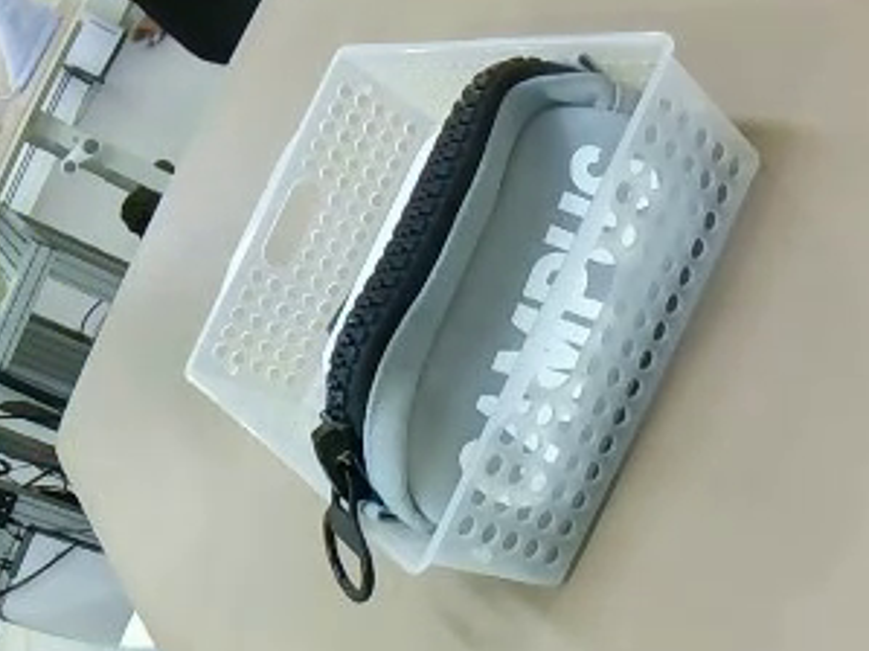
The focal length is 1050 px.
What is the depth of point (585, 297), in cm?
37.1
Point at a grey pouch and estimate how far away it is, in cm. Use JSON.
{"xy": [428, 324], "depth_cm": 39.3}
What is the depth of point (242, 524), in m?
0.637
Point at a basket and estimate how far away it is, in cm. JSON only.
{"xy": [643, 228], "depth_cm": 37.4}
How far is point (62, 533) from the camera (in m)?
2.408
